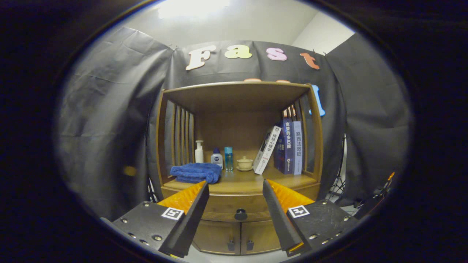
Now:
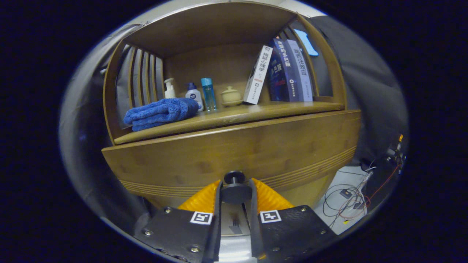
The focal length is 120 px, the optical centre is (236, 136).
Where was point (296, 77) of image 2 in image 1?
[293, 157]
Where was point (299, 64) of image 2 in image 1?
[296, 147]
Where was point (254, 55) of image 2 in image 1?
[267, 126]
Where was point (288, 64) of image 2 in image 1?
[289, 146]
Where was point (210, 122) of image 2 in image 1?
[231, 191]
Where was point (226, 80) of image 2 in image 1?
[242, 147]
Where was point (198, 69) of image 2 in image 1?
[222, 131]
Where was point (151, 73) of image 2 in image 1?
[186, 129]
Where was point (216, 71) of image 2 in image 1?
[235, 135]
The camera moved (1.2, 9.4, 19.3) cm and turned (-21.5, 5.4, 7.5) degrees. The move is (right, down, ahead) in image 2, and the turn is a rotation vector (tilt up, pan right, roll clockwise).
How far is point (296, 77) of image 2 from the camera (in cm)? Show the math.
In image 1: (293, 157)
Lens distortion: too large to triangulate
Depth ≈ 28.5 cm
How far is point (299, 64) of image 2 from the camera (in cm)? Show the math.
In image 1: (296, 147)
Lens distortion: too large to triangulate
Depth ≈ 25.2 cm
